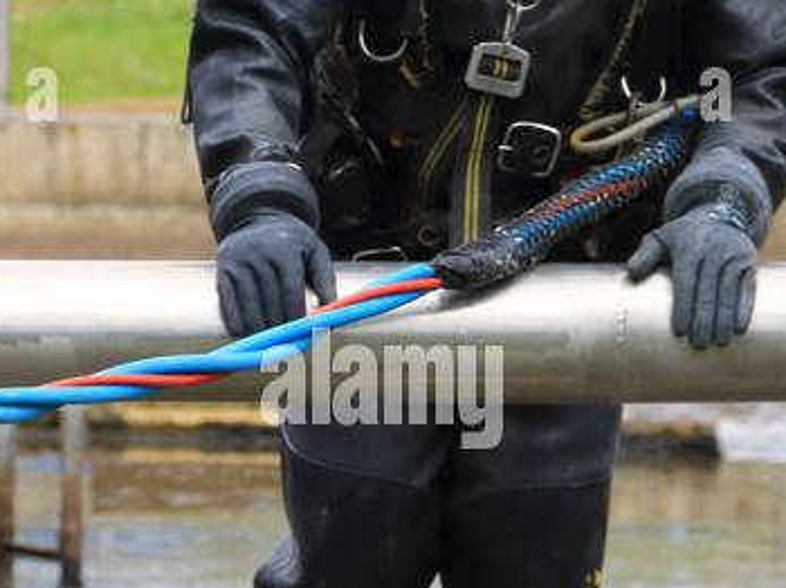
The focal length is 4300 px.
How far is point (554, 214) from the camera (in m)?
5.789
